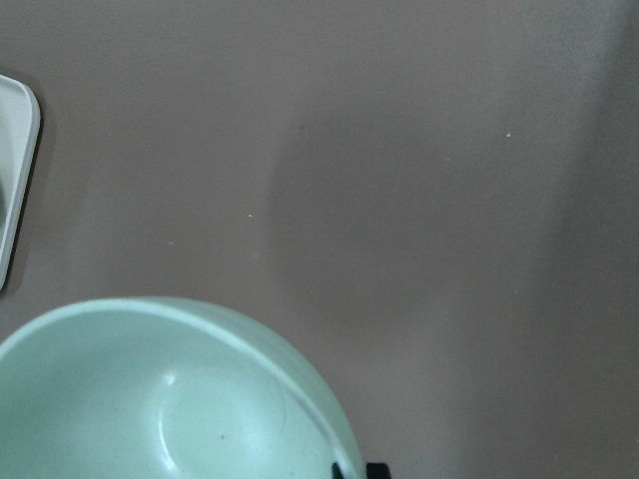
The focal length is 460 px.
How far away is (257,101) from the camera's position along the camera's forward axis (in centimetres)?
32.0

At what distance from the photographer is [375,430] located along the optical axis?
0.927ft

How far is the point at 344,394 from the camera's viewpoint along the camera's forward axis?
291 millimetres

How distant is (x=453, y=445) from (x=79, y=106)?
1.290 feet

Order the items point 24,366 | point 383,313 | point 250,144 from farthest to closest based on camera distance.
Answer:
point 250,144 → point 383,313 → point 24,366

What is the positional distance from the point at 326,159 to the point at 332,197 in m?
0.025

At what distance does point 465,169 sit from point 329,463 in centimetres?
16.9

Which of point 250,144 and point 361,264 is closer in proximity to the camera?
point 361,264

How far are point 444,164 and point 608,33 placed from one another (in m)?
0.100

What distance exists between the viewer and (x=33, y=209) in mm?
430

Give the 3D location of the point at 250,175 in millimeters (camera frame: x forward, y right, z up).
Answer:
(323, -49, 44)

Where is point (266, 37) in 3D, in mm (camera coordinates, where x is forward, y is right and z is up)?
(316, -37, 137)

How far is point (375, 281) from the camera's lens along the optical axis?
0.927 feet

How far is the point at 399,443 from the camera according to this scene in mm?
276

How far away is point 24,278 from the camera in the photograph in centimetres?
43.7

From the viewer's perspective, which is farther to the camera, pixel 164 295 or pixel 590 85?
pixel 164 295

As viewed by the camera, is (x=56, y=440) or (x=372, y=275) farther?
(x=372, y=275)

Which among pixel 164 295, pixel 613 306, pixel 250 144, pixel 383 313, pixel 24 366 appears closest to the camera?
pixel 24 366

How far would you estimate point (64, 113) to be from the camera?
40.9cm

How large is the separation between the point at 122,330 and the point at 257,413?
0.064 metres

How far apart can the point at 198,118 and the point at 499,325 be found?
25.0 centimetres

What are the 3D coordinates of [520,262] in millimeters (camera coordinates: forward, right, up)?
(247, 107, -13)

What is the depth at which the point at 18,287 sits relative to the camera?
442 millimetres
